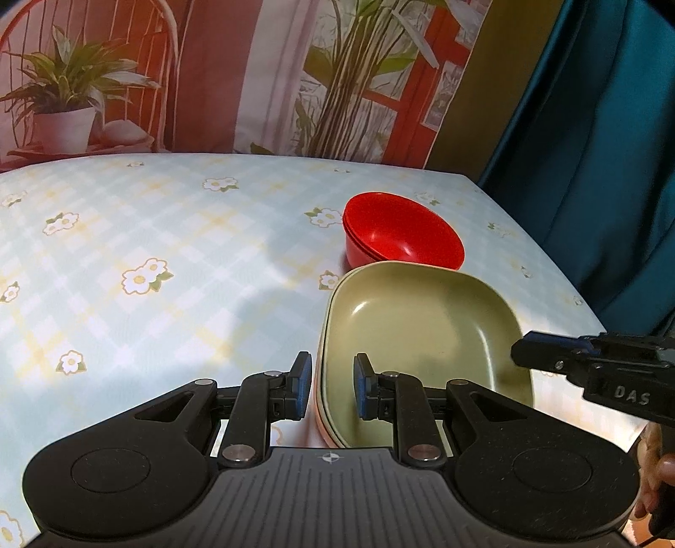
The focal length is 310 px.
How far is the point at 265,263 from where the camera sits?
285 millimetres

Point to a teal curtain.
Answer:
[612,168]

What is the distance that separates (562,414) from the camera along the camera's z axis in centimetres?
24.0

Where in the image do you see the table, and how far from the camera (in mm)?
(148, 236), 269 mm

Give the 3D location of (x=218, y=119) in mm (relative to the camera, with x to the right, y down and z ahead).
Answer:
(-194, -284, 467)

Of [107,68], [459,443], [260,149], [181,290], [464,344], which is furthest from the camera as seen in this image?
[260,149]

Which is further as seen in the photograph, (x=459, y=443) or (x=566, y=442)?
(x=459, y=443)

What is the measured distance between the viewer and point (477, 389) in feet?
0.285

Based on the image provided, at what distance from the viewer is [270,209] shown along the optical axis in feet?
1.140

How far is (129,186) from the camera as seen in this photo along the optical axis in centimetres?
31.7

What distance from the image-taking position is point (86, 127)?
14.65 inches

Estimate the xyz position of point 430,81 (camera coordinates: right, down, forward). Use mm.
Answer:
(190, -385, 488)

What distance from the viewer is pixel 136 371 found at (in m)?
0.180

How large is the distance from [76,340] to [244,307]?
0.463 ft

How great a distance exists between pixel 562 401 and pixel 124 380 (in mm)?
401

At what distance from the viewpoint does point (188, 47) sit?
1.151 ft

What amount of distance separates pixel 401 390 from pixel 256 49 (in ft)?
1.715

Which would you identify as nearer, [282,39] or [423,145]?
[282,39]

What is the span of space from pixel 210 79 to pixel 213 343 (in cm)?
43.7
